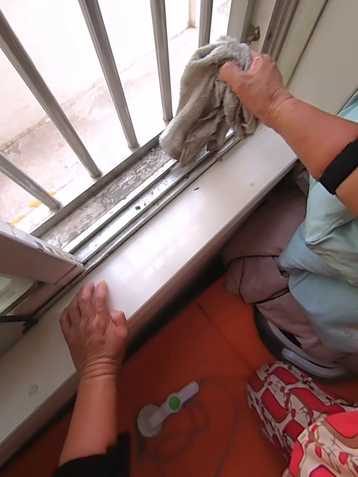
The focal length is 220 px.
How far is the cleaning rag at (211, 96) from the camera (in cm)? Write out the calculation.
Opposite edges: (229, 36), (182, 167)
Physical size ≈ 23.6 cm
Size in pixels = √((229 - 182)² + (167 - 36)²) = 139 px
Depth = focal length × physical size / size in pixels = 220 × 23.6 / 139 = 37.4 cm
